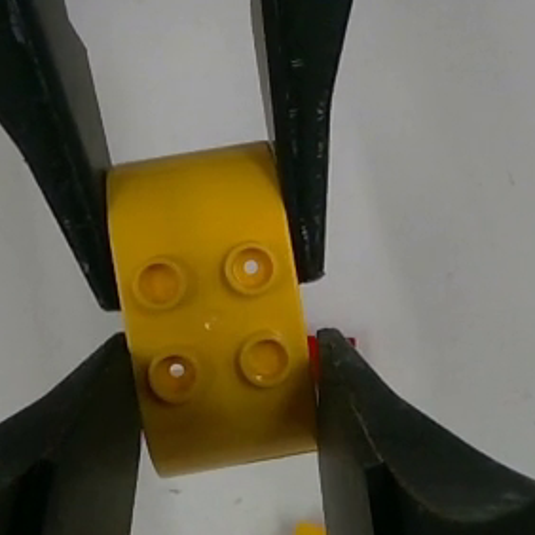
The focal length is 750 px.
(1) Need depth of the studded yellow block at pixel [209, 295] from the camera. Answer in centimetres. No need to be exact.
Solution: 13 centimetres.
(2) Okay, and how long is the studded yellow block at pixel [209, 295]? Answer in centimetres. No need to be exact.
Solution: 6 centimetres.
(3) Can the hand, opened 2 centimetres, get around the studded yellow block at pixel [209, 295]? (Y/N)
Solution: N.
